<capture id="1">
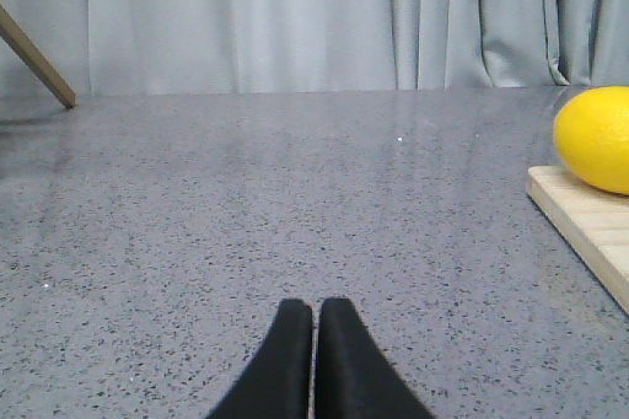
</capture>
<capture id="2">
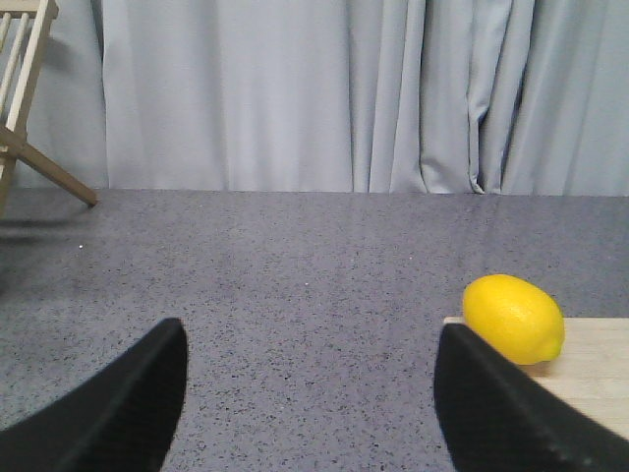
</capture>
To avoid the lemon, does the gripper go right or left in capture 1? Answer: left
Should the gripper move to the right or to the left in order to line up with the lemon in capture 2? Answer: right
